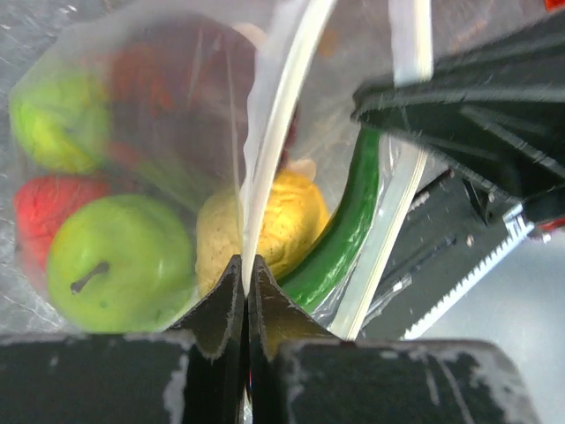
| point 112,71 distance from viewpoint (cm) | 31.7 |
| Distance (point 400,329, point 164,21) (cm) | 37.9 |
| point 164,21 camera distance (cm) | 32.8 |
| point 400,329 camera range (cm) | 41.3 |
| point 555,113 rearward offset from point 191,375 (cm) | 9.2 |
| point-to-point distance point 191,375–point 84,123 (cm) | 31.2 |
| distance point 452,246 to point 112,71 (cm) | 39.3 |
